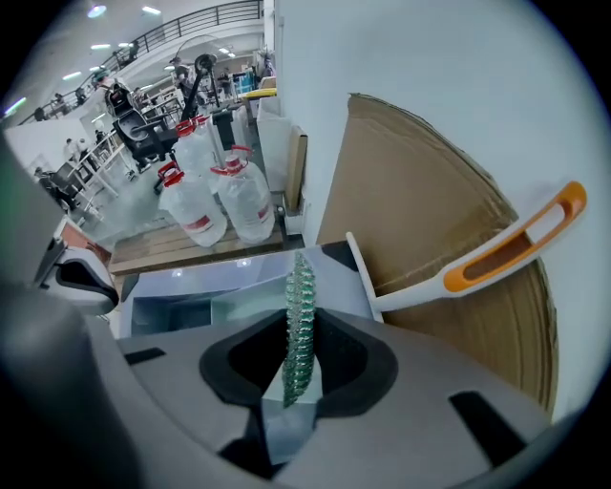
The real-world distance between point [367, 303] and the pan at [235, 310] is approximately 23.6 cm.
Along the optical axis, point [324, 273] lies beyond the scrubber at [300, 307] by 14.4 cm.
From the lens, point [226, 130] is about 70.7 cm away.
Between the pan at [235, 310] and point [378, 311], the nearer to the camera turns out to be point [378, 311].
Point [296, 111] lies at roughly 66.0 cm from the camera.
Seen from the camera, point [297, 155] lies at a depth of 64.3 cm.
